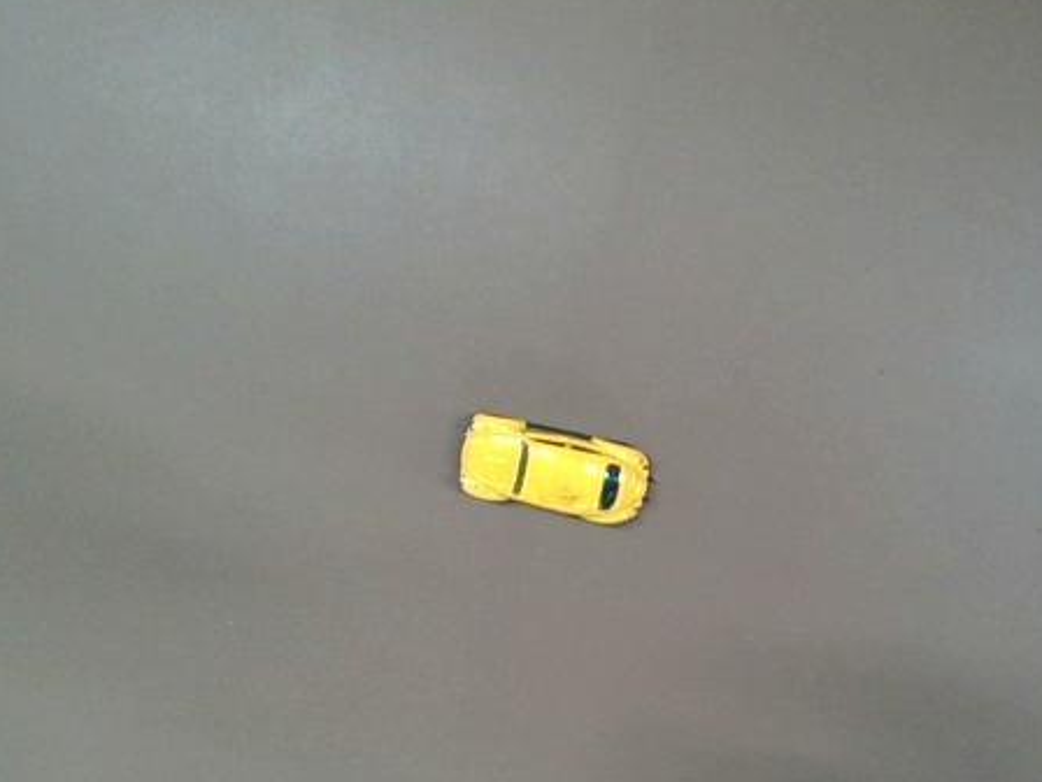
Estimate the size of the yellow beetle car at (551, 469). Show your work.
Physical size ~ 10.6 cm
Opposite edges: (461, 451), (648, 490)
Size in pixels = sqrt((648 - 461)**2 + (490 - 451)**2) = 191 px
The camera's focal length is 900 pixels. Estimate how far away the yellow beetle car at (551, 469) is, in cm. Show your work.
Depth = focal length * physical size / size in pixels = 900 * 10.6 / 191 = 49.9 cm
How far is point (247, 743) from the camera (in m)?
0.559
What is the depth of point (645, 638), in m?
0.533
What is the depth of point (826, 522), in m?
0.516
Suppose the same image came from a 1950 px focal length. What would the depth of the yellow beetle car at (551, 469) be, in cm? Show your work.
Depth = focal length * physical size / size in pixels = 1950 * 10.6 / 191 = 108.2 cm
